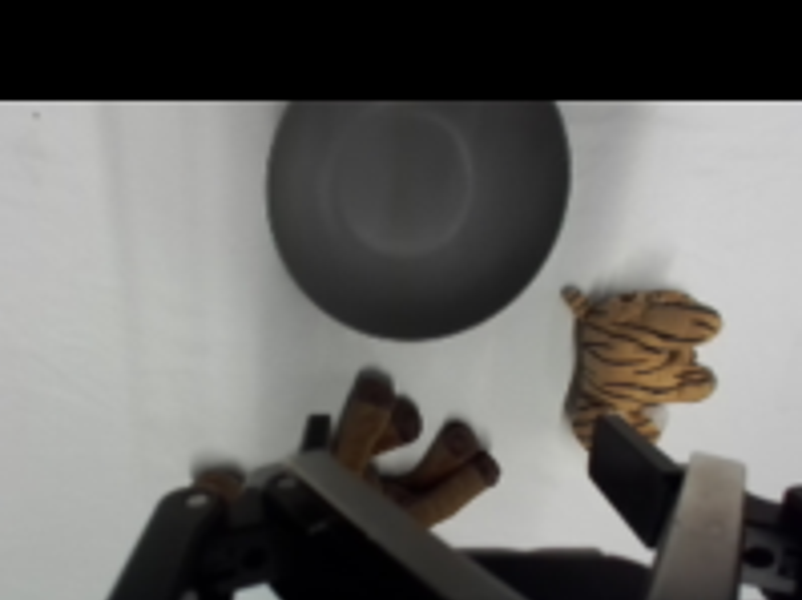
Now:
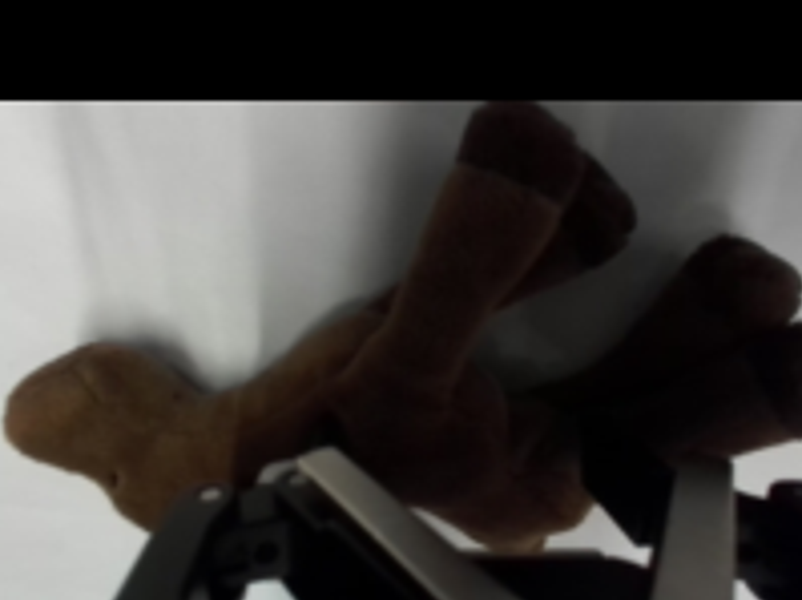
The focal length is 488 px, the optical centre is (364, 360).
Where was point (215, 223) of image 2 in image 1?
[258, 422]
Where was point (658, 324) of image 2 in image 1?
[426, 462]
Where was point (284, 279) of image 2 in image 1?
[286, 441]
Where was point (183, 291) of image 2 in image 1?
[242, 447]
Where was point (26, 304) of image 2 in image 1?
[170, 453]
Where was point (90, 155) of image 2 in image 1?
[208, 400]
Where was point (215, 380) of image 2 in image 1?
[254, 480]
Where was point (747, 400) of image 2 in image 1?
[449, 492]
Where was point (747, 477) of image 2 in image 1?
[477, 507]
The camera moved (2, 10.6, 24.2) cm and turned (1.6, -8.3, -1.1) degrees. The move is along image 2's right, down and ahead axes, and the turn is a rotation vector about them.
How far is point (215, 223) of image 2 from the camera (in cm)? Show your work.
Same point in image 1: (258, 422)
Lens distortion: small
Corrected for the turn = (258, 422) rotated by (-1.6, 8.3, 1.1) degrees = (329, 433)
Disparity in y = 433 - 223 = 210 px
Pixels from centre = 433 - 360 = 73 px
Depth = (focal length · move down - pixels from centre · move ahead) / disparity = (488 · 10.6 - 73 · 24.2) / 210 = (5172.8 - 1766.6) / 210 = 3406.2 / 210 = 16.2 cm
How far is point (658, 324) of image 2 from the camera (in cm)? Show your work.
Same point in image 1: (426, 462)
Lens distortion: small
Corrected for the turn = (426, 462) rotated by (-1.6, 8.3, 1.1) degrees = (498, 481)
Disparity in x = 498 - 658 = -160 px
Pixels from centre = 498 - 364 = 134 px
Depth = (focal length · move right - pixels from centre · move ahead) / disparity = (488 · 2 - 134 · 24.2) / (-160) = (976 - 3242.8) / (-160) = -2266.8 / (-160) = 14.2 cm
